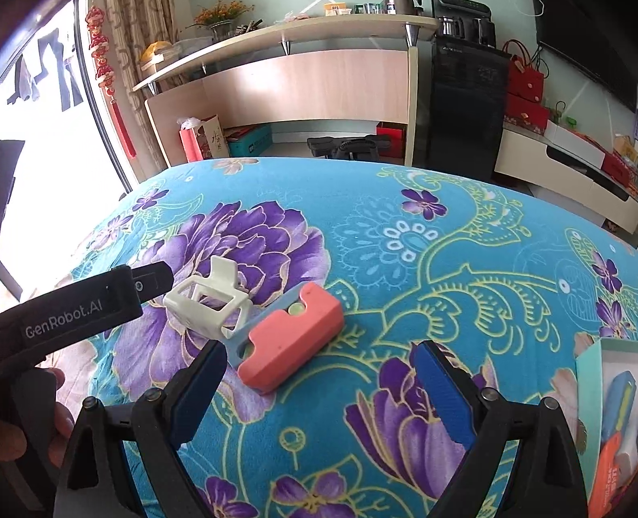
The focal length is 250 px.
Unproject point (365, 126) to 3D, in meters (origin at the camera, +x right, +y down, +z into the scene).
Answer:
(0.268, -0.774, 1.282)

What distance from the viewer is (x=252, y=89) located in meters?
1.143

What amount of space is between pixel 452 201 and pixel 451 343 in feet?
0.476

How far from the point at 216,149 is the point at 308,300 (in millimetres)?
1315

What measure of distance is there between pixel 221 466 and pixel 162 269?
0.385ft

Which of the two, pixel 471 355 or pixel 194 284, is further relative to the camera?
pixel 194 284

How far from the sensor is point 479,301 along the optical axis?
5.68 inches

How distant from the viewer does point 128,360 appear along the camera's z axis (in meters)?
0.135

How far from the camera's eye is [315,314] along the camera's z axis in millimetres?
133

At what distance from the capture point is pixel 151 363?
0.135 meters

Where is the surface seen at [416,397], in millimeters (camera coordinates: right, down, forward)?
(53, 74, 112)

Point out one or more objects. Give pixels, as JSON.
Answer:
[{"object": "white plastic clip", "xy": [210, 303]}]

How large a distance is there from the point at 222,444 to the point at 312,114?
4.633ft

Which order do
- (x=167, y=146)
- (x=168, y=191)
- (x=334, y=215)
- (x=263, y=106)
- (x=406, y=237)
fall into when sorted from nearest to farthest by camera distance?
(x=406, y=237) → (x=334, y=215) → (x=168, y=191) → (x=167, y=146) → (x=263, y=106)

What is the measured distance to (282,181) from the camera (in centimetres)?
27.1

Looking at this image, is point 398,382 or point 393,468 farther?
point 398,382

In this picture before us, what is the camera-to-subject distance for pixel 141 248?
22.3 centimetres

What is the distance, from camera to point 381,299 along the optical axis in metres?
0.156
